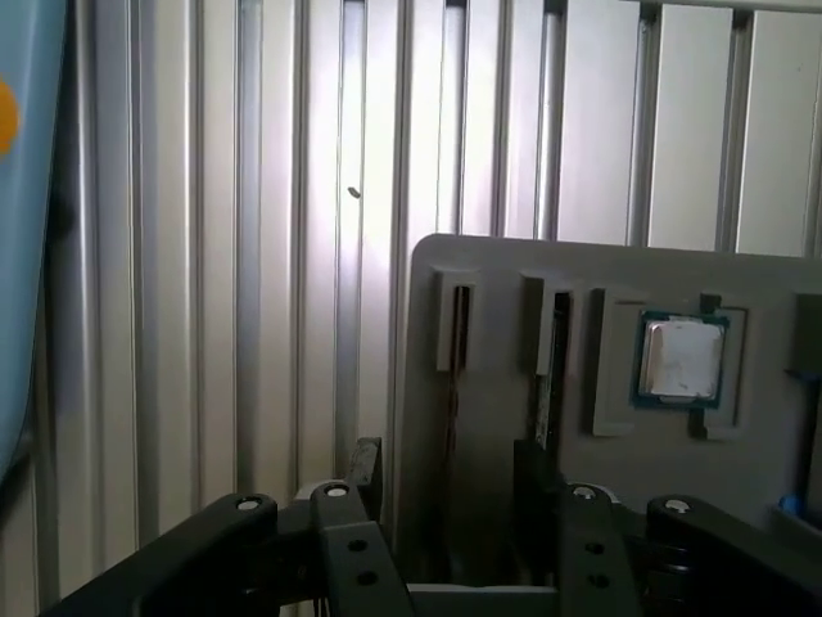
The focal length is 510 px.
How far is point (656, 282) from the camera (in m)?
0.203
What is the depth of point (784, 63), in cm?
20.8
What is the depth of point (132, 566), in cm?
8.2
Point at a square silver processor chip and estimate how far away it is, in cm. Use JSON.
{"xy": [681, 369], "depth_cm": 19.6}
